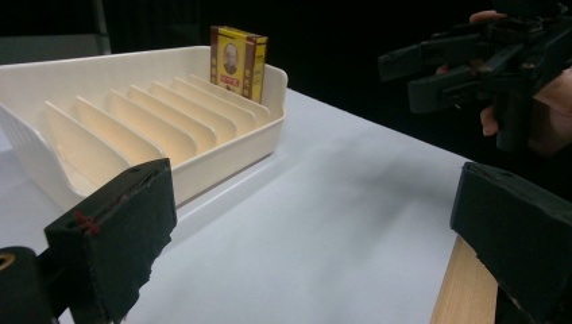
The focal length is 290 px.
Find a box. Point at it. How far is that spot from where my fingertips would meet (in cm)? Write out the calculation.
Where the fingertips would meet: at (310, 181), depth ≈ 11.4 cm
Box: at (236, 45), depth ≈ 30.7 cm
Forward = object depth - fingertip depth = 30.7 - 11.4 = 19.3 cm
Right of the fingertips ≈ -6.1 cm
Down from the fingertips ≈ -13.0 cm
Distance = √(forward² + right² + down²) = √(19.3² + (-6.1)² + (-13.0)²) = 24.1 cm
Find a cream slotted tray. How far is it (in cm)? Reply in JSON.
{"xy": [185, 118], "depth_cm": 26.5}
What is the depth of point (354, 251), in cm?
24.6
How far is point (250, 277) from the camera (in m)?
0.210
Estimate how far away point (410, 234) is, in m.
0.274
